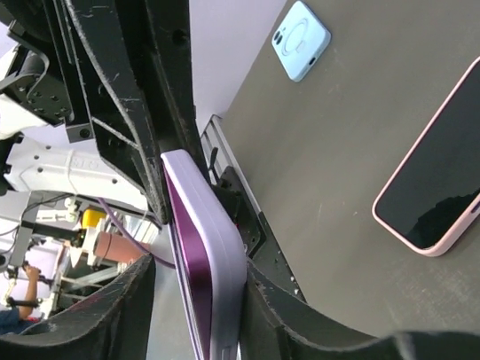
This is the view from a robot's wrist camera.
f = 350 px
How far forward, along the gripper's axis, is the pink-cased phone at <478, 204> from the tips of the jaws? Approximately 7.6cm.
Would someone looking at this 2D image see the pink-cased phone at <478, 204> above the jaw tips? Yes.
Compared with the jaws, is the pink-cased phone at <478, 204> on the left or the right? Right.
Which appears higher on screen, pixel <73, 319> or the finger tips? The finger tips.
